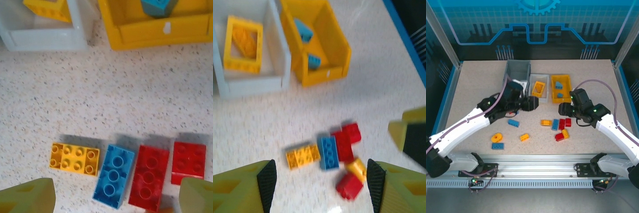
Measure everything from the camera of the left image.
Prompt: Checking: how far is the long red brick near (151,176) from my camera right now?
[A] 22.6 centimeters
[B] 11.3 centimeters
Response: A

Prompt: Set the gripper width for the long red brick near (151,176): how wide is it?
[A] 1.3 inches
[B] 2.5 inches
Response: A

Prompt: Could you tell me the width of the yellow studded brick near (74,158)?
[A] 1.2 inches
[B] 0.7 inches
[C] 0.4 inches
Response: A

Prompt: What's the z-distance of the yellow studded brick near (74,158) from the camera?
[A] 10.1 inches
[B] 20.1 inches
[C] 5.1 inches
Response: A

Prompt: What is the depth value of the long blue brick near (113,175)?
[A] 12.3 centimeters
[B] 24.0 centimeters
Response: B

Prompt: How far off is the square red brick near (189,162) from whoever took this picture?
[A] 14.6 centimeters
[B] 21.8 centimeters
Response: B

